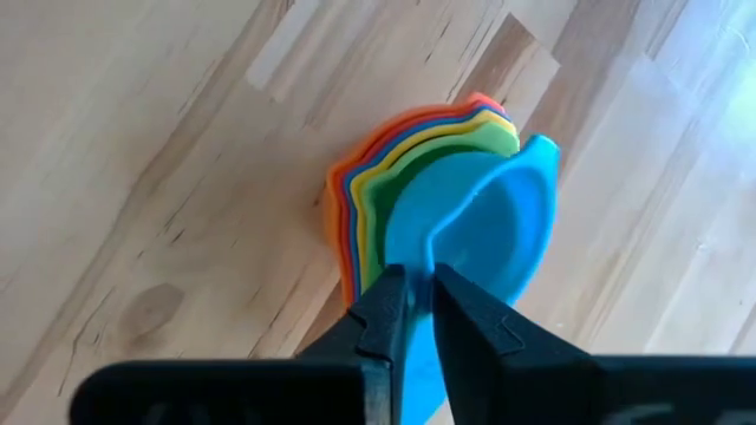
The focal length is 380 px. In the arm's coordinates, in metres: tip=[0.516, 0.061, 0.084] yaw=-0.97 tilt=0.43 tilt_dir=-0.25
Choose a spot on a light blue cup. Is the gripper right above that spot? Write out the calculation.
Light blue cup: pixel (483, 230)
Where the gripper would land: (350, 237)
Offset right in the image ≈ 0.033 m
Offset up in the image ≈ 0.010 m
Image right, in the arm's axes = (cos(yaw), sin(yaw)) = (cos(-0.97), sin(-0.97)) = (0.565, -0.825)
Image up, in the arm's axes = (-sin(yaw), cos(yaw)) = (0.825, 0.565)
Move = offset right × image right + offset up × image up = 0.033 × (0.565, -0.825) + 0.010 × (0.825, 0.565) = (0.027, -0.022) m
Target = tip + move = (0.516, 0.061) + (0.027, -0.022) = (0.543, 0.039) m
Length of the move = √(0.027² + (-0.022)²) = 0.035 m
Lined up (within 0.02 m)? 0.035 ≥ 0.02, so no
